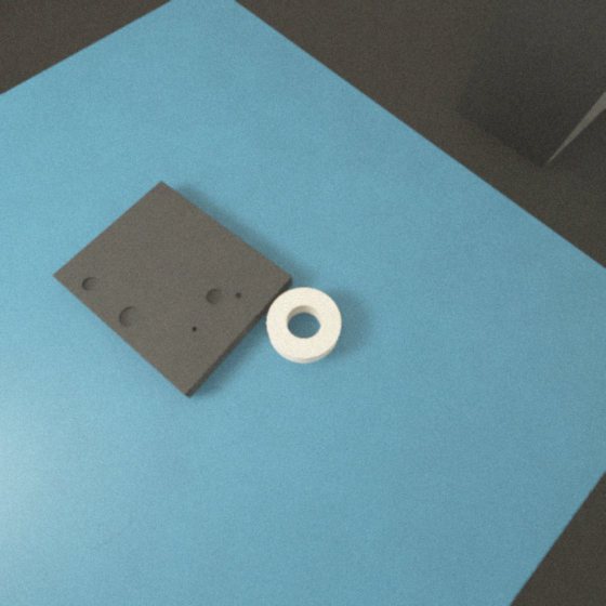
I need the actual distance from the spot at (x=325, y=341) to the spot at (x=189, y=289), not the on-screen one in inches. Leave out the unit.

5

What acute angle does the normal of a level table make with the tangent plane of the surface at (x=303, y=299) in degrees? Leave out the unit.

89

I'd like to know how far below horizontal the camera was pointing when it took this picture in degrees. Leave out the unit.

68

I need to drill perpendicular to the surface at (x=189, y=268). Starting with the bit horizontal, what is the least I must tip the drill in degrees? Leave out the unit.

90

